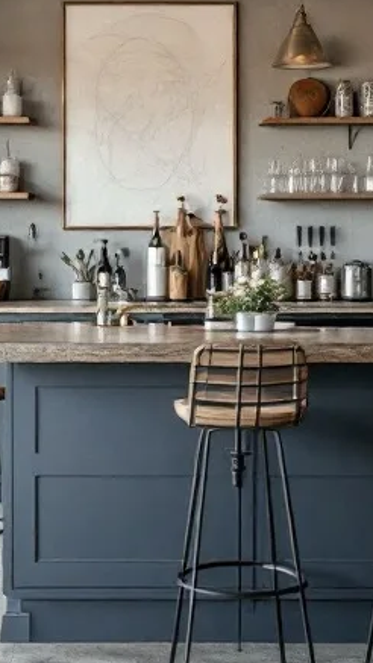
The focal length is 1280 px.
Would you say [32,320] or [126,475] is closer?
[126,475]

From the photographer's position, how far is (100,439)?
4748 mm

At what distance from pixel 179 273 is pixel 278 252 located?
67 cm

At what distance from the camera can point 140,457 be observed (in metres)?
4.75

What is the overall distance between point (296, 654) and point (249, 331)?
1.21 m

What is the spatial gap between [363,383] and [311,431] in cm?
26

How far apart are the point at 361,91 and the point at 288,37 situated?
2.66 feet

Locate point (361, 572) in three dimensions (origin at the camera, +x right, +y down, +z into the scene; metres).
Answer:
(0.64, 0.88, 4.80)

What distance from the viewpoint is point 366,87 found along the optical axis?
25.5ft

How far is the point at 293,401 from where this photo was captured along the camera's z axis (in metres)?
4.30

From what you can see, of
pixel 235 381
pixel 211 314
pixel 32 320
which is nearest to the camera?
pixel 235 381

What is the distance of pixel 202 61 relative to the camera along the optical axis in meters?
7.83

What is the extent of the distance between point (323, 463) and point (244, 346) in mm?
791

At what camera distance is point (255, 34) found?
7.86 metres

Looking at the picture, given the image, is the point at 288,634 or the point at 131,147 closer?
the point at 288,634

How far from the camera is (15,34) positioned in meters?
7.80

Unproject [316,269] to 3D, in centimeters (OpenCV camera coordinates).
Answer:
(78, -38, 778)

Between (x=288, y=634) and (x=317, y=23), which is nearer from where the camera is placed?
(x=288, y=634)

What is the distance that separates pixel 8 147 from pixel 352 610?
162 inches

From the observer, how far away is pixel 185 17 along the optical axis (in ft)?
25.6

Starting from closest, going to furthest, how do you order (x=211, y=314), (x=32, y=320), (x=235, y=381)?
1. (x=235, y=381)
2. (x=211, y=314)
3. (x=32, y=320)

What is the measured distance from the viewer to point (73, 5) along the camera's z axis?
7.77 m

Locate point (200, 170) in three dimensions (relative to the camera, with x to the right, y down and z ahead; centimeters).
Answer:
(9, -99, 787)
